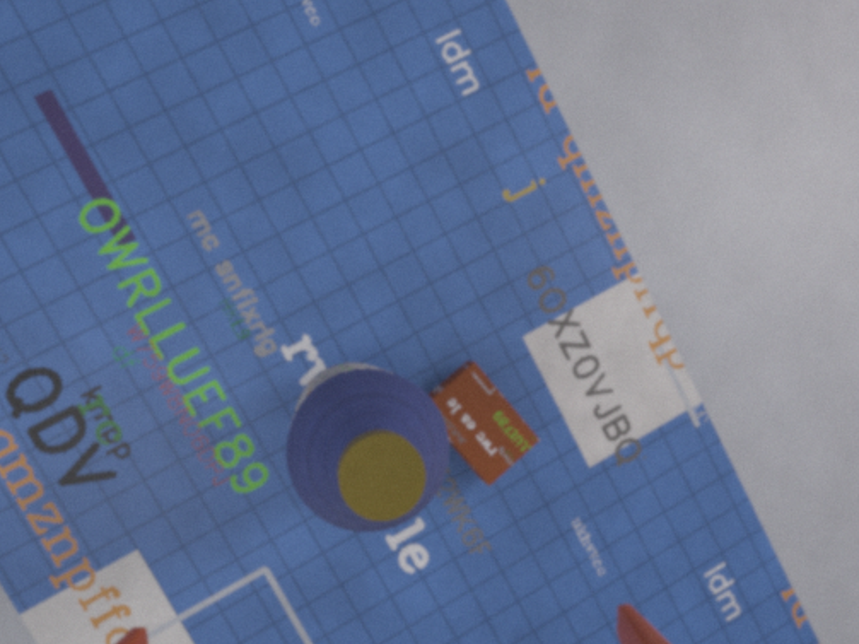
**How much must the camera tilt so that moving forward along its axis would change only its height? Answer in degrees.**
10

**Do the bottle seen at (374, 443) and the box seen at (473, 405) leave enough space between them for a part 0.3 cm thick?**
Yep

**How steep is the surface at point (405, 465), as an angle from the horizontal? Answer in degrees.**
0

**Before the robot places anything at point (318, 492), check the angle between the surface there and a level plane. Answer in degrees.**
61

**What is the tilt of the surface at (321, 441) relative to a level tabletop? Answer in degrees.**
61

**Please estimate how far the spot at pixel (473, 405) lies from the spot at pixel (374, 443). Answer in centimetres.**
19.3

